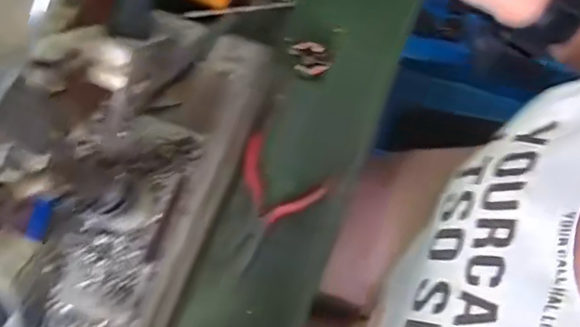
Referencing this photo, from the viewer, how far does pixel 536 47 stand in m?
0.450

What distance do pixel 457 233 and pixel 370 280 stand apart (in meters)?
0.234

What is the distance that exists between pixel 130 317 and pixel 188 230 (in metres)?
0.066

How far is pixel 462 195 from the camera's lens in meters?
0.376

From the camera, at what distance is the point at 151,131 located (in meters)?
0.396

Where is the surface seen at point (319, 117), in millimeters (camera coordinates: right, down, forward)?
(24, -36, 470)

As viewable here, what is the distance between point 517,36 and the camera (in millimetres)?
447

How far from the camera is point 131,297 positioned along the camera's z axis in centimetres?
36.5

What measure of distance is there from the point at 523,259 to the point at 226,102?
0.709ft

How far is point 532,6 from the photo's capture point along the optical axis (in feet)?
1.390

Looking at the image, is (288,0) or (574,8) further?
(288,0)

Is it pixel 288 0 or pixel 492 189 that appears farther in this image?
pixel 288 0

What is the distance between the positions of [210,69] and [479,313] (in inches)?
9.31

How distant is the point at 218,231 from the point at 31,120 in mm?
211

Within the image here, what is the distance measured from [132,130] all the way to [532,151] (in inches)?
9.90

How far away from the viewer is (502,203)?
34.0 cm

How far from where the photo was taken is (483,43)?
448 mm

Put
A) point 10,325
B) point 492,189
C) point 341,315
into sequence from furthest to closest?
point 341,315 > point 492,189 > point 10,325

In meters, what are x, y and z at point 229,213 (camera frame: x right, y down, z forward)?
(-0.043, 0.035, 0.414)

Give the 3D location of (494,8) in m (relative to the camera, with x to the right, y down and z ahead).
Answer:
(0.146, -0.111, 0.427)

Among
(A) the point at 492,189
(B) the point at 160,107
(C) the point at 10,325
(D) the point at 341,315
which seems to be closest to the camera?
(C) the point at 10,325

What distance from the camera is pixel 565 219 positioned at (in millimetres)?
293

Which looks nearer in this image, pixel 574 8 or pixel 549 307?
pixel 549 307
